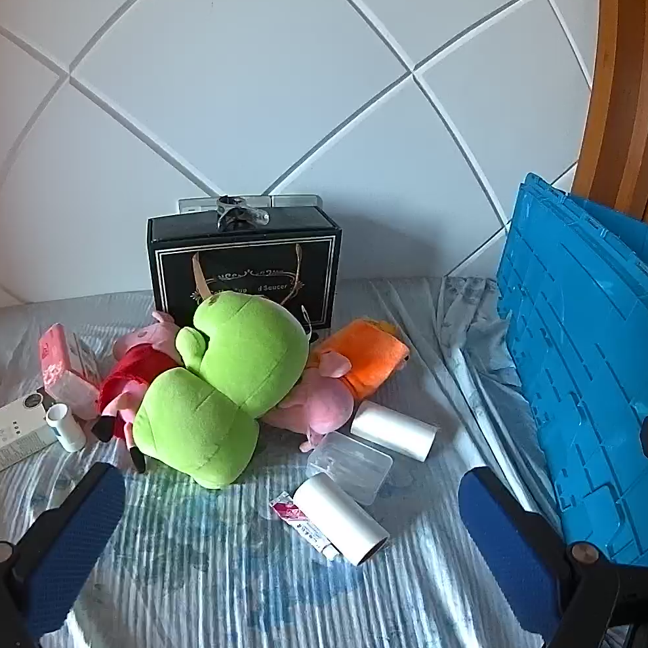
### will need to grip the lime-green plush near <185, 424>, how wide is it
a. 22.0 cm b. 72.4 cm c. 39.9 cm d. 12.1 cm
d.

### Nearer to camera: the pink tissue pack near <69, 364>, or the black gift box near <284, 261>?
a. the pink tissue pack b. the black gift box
a.

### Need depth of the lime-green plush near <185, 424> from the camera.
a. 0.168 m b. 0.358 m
b.

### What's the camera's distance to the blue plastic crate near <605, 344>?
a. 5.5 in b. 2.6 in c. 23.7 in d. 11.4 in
d.

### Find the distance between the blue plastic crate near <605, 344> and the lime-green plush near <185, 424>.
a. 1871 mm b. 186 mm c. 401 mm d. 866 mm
c.

